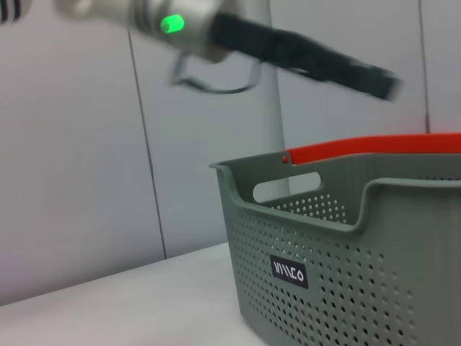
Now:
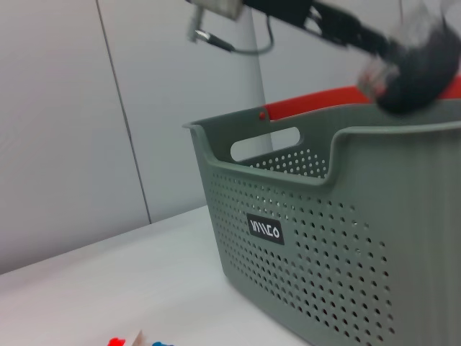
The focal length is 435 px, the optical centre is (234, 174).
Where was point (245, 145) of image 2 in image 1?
[265, 186]
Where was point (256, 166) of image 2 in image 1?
[277, 208]
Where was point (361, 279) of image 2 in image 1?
[387, 327]
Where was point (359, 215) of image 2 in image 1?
[388, 263]
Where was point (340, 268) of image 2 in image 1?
[366, 315]
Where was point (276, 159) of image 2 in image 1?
[297, 202]
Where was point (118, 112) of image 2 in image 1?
[143, 148]
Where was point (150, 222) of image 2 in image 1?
[165, 256]
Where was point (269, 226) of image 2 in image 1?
[293, 269]
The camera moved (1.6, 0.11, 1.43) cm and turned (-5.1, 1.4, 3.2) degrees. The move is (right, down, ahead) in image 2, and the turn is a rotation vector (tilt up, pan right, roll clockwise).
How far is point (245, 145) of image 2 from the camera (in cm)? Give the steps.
Match in image 1: (265, 186)
Lens distortion: small
Corrected for the turn = (265, 186) rotated by (5.1, -1.4, -3.2) degrees = (254, 146)
Shift in x = 254 - 245 = 9 px, too small to triangulate
Depth by eye ≈ 91.8 cm
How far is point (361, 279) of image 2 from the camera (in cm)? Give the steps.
Match in image 1: (387, 327)
Lens distortion: small
Corrected for the turn = (387, 327) rotated by (5.1, -1.4, -3.2) degrees = (378, 276)
Shift in x = 378 - 361 = 17 px
Pixels from centre = 378 - 234 = 144 px
Depth = (focal length · move right - pixels from centre · move ahead) / shift = (435 · 1.6 - 144 · 1.43) / 17 = (696 - 205.92) / 17 = 490.08 / 17 = 28.8 cm
